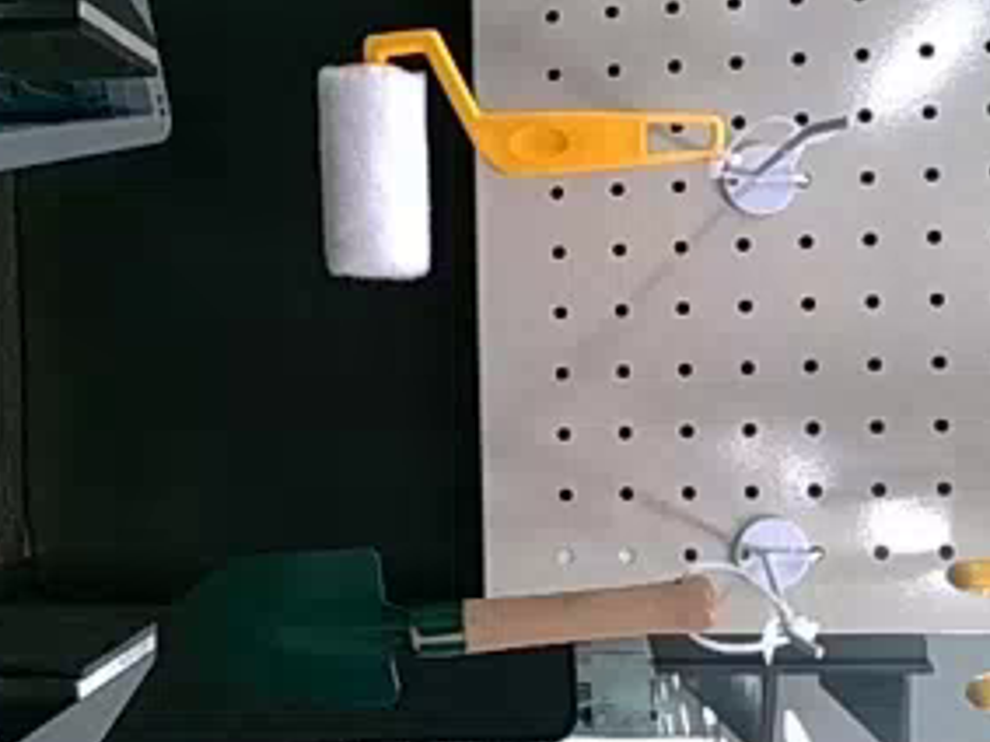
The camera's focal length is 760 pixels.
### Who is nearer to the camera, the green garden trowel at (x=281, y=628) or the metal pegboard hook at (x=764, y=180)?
The green garden trowel, it seems.

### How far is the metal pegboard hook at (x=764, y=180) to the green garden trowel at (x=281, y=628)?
About 28.3 centimeters, straight-line.

